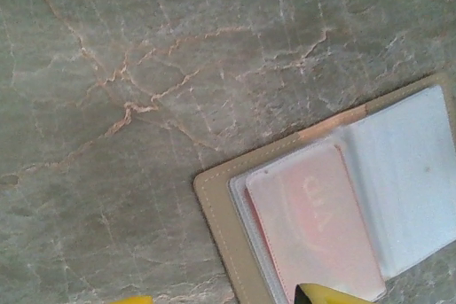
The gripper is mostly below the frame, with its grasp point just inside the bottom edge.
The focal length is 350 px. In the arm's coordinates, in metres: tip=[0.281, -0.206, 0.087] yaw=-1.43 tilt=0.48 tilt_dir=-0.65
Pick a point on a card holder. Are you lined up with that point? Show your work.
Card holder: at (224, 217)
Where the gripper would land: (169, 229)
Offset right in the image ≈ 0.027 m
Offset up in the image ≈ 0.003 m
Image right, in the arm's axes = (cos(yaw), sin(yaw)) = (cos(-1.43), sin(-1.43)) = (0.140, -0.990)
Image up, in the arm's axes = (-sin(yaw), cos(yaw)) = (0.990, 0.140)
Move = offset right × image right + offset up × image up = 0.027 × (0.140, -0.990) + 0.003 × (0.990, 0.140) = (0.007, -0.026) m
Target = tip + move = (0.281, -0.206) + (0.007, -0.026) = (0.288, -0.232) m
Distance to move = √(0.007² + (-0.026)²) = 0.027 m
Lined up (within 0.02 m)? 0.027 ≥ 0.02, so no
